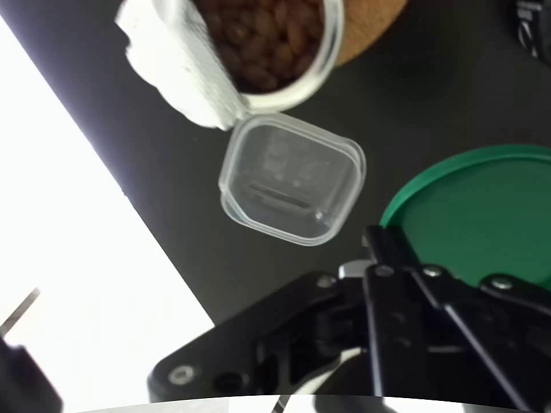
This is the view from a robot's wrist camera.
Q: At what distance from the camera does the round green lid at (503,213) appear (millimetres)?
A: 169
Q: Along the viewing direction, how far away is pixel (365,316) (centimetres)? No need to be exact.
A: 11
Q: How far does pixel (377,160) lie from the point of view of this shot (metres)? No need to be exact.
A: 0.30
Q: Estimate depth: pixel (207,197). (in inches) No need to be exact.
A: 14
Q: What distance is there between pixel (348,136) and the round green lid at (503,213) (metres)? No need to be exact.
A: 0.14
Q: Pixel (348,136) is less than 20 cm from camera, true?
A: No
